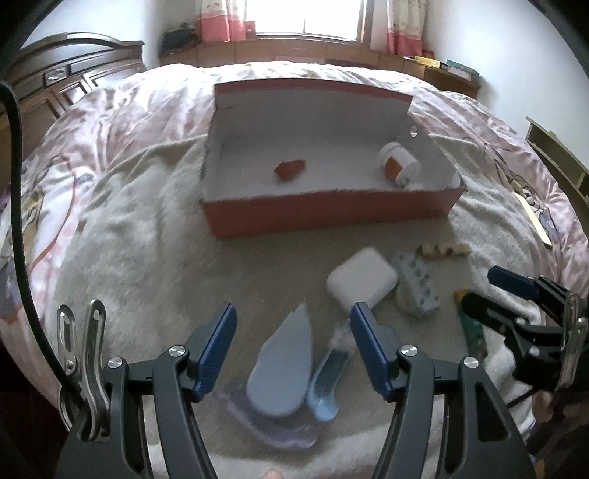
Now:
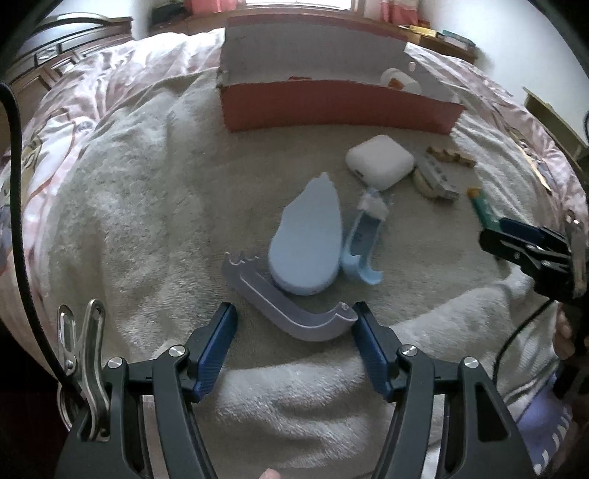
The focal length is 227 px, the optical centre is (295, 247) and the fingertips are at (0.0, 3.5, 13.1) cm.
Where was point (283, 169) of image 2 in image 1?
[266, 289]
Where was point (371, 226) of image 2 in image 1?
[340, 358]
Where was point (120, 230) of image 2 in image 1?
[124, 339]
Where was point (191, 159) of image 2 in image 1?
[179, 276]
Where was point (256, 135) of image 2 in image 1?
[242, 243]
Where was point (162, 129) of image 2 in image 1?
[154, 220]
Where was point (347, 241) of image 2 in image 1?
[313, 379]
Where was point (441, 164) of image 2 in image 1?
[430, 266]
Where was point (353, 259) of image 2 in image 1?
[316, 401]
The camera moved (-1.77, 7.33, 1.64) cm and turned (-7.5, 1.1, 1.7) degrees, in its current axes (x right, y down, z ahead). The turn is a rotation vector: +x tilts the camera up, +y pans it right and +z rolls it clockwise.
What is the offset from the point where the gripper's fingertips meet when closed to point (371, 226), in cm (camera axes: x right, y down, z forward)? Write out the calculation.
Same point in image 1: (340, 358)
Lens distortion: too large to triangulate
Depth: about 13.9 cm
Right of the camera: about 4.9 cm
Down from the camera: about -1.3 cm
From the fingertips = (right, down, depth) - fingertips = (4.9, -1.3, 13.9) - (0.0, 3.5, 13.1) = (4.9, -4.8, 0.8) cm
Between the fingers? no
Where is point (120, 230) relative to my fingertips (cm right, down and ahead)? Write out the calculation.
Same point in image 1: (124, 339)
Lens distortion: too large to triangulate
Depth: about 12.6 cm
Right of the camera: about -12.4 cm
Down from the camera: about -1.2 cm
From the fingertips = (right, down, depth) - fingertips = (-12.4, -1.2, 12.6) - (0.0, 3.5, 13.1) = (-12.4, -4.7, -0.5) cm
Between the fingers? no
